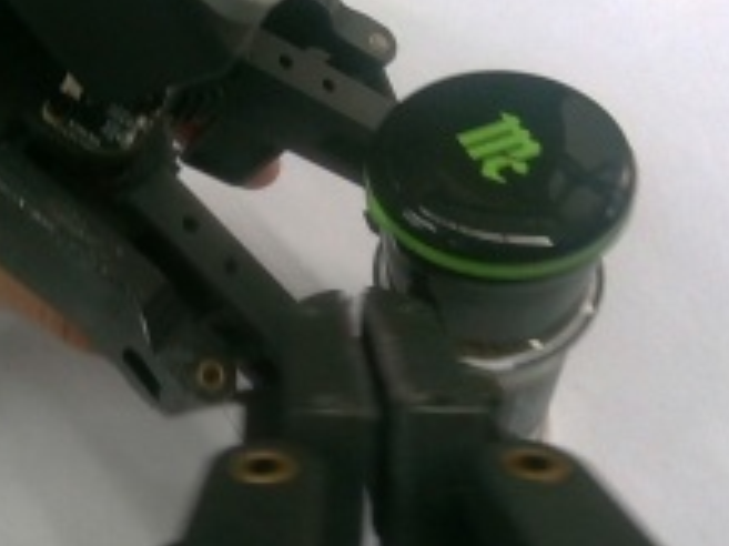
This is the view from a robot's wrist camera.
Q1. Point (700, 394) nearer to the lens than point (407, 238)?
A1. no

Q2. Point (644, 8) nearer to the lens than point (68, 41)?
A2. no

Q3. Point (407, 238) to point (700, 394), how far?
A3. About 13.2 cm, straight-line.

